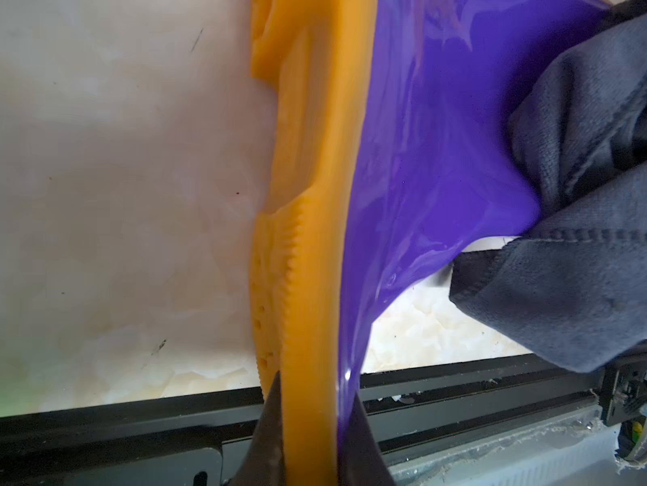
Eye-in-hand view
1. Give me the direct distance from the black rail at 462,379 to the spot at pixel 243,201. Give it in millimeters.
203 millimeters.
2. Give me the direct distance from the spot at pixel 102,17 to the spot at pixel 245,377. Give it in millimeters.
162 millimeters.
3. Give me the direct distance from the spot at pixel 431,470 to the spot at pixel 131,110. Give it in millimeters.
287 millimeters.
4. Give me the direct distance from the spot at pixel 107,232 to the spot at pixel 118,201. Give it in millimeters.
13 millimeters.
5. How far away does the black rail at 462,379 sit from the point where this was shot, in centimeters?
21.5 centimeters.
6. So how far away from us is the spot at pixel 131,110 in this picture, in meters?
0.106 meters.
